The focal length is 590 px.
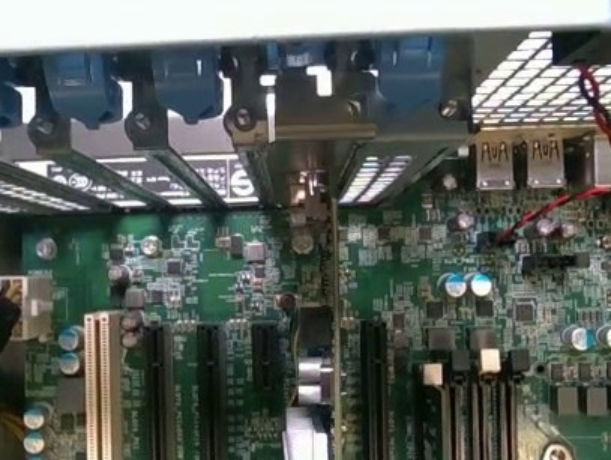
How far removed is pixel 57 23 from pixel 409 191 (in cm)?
16.9

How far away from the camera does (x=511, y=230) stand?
21.2cm

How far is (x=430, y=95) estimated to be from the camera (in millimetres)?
111

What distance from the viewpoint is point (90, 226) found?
226 millimetres

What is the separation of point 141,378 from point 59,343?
3.4 cm

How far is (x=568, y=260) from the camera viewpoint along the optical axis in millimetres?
223

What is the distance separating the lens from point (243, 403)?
8.73 inches

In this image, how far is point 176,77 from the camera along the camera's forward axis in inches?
4.18

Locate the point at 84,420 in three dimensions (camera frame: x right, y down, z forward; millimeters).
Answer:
(-85, 73, 218)

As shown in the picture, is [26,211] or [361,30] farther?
[26,211]

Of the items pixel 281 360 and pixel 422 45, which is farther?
pixel 281 360

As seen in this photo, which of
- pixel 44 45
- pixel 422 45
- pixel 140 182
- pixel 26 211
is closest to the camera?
pixel 44 45

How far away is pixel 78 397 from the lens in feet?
0.709

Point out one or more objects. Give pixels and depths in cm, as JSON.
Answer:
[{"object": "motherboard", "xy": [219, 271], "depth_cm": 22.6}]

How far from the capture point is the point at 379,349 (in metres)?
0.221

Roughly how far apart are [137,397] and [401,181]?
0.130m

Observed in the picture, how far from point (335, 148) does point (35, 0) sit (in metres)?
0.067

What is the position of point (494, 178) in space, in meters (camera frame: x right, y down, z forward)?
(0.067, -0.018, 0.215)
